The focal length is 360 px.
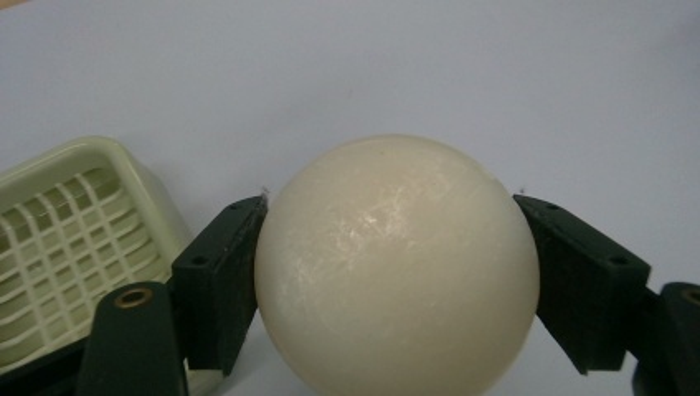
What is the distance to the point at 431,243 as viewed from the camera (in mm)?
70

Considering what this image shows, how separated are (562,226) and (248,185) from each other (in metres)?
0.151

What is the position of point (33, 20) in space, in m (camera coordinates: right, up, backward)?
(-0.220, 0.124, -0.248)

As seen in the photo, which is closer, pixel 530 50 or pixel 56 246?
pixel 56 246

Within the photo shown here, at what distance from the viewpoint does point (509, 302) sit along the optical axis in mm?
72

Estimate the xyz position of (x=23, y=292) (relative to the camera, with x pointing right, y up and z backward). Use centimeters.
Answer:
(-13.6, -3.9, -14.8)

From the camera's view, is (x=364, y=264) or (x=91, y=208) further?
(x=91, y=208)

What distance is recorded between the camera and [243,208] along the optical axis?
8.8 centimetres

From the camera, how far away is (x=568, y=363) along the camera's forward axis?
151 millimetres

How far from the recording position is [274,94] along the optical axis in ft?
0.719

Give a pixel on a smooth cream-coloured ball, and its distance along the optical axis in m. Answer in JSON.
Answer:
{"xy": [397, 264], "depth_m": 0.069}

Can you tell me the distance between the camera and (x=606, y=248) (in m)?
0.071

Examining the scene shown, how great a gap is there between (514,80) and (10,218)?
277 millimetres

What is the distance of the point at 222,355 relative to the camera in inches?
2.73

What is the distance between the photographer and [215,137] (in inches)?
8.04

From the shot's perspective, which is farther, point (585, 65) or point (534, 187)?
point (585, 65)

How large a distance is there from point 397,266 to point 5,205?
0.592 ft

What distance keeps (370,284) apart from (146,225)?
11.8 cm
